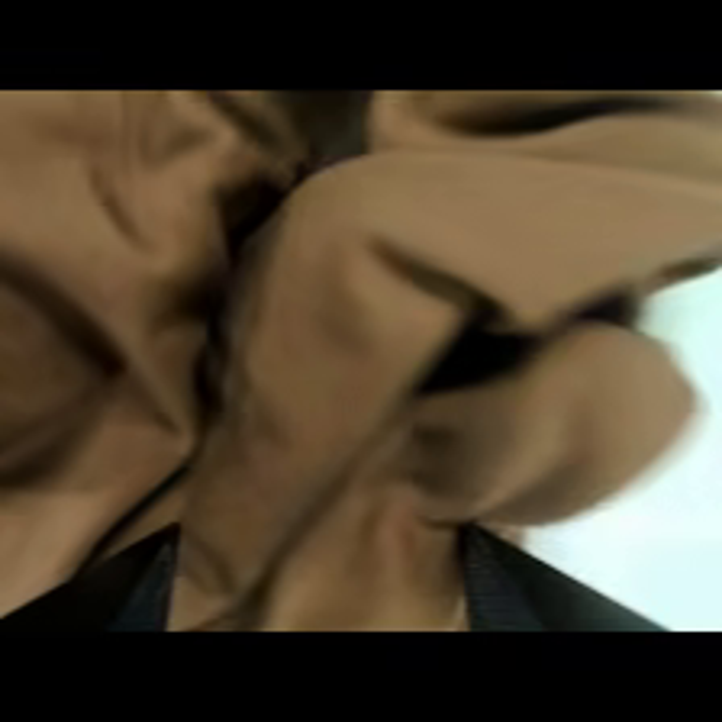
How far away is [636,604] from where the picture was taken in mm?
209

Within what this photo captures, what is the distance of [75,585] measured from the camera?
149 millimetres

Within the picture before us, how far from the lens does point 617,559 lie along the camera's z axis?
207mm

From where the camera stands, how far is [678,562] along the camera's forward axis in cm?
20.4

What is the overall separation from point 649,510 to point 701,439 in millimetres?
24

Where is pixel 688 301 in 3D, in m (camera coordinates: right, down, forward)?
(0.094, -0.025, 0.186)

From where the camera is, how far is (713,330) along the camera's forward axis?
186 mm

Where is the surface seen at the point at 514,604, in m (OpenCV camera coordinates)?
(0.042, 0.042, 0.154)

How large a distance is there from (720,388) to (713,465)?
21 mm

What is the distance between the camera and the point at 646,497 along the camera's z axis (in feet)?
0.662

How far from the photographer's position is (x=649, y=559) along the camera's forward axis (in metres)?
0.206

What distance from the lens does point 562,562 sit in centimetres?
20.9

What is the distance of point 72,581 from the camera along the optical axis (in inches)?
5.93

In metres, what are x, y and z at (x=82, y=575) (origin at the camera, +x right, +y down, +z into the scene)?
(-0.048, 0.036, 0.154)
